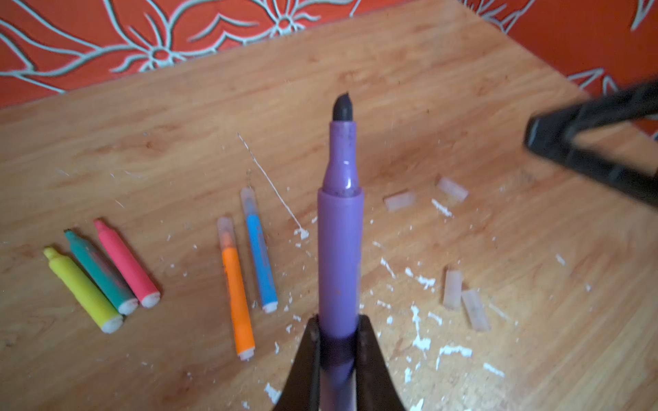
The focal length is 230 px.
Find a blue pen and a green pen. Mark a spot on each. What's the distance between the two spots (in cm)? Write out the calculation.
Blue pen: at (259, 259), depth ≈ 24.0 cm
Green pen: at (101, 272), depth ≈ 22.9 cm
Difference in the image plane ≈ 15.4 cm
Depth difference = 24.0 − 22.9 = 1.1 cm
Straight-line distance = √(difference in the image plane² + depth difference²) = √(15.4² + 1.1²) = 15.4 cm
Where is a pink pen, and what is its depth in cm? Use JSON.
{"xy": [126, 263], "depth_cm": 23.3}
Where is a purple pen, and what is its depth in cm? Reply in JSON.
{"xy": [340, 249], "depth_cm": 7.0}
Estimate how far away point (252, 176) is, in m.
0.301
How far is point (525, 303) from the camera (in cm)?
24.3
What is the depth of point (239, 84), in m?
0.379
